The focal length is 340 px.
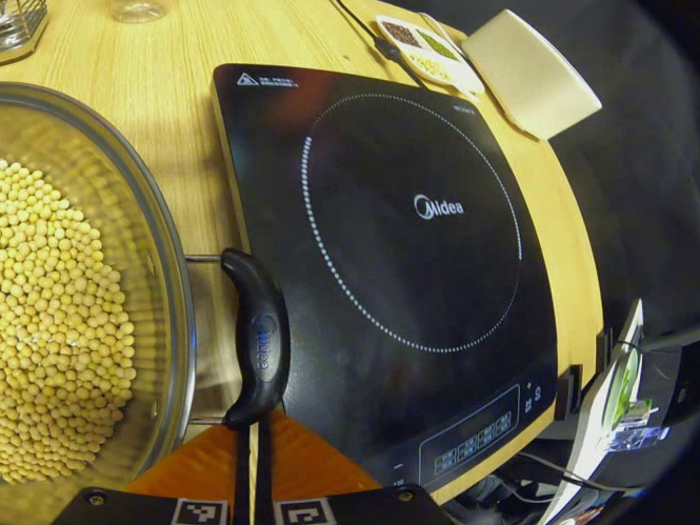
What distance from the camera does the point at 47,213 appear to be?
11.8cm

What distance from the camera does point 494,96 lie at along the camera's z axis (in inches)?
15.77

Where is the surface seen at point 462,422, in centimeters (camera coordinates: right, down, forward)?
(7.7, 10.5, 17.6)

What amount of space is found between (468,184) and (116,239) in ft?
0.719

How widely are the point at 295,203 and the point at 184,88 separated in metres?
0.138

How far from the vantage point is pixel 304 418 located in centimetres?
13.2

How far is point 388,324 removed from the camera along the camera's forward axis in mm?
161

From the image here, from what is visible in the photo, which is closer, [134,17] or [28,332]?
[28,332]

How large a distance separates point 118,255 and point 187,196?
56 mm

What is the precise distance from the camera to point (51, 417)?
0.098 metres

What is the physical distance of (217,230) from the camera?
16.9 cm

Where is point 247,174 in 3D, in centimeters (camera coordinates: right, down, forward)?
(-4.5, -4.7, 14.4)

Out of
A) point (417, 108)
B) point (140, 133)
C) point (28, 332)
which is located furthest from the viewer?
point (417, 108)

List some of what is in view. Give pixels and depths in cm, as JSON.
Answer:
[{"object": "bench", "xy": [155, 74], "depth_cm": 17.6}, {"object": "cooktop", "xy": [408, 234], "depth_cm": 18.1}]

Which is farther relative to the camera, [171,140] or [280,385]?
[171,140]

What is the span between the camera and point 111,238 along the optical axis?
13.0 cm

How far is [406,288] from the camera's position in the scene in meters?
0.171

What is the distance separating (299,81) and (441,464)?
0.898ft
